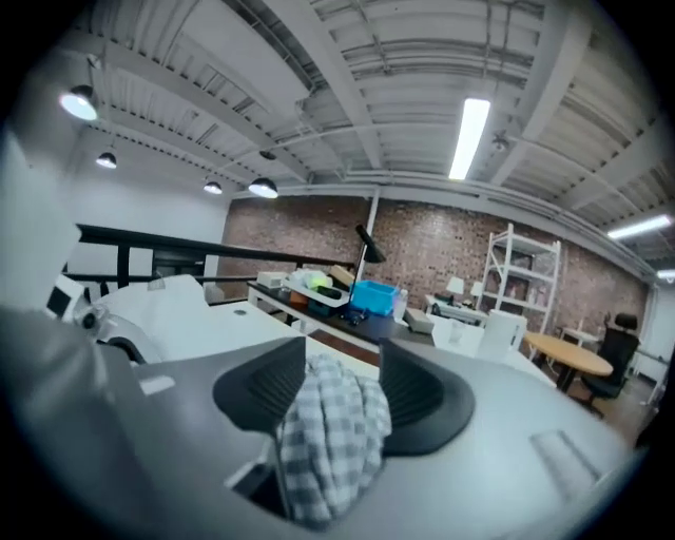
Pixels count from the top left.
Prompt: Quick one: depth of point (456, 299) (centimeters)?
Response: 224 centimetres

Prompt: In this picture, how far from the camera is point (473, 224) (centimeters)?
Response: 217 centimetres

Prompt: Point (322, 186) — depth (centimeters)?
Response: 331 centimetres

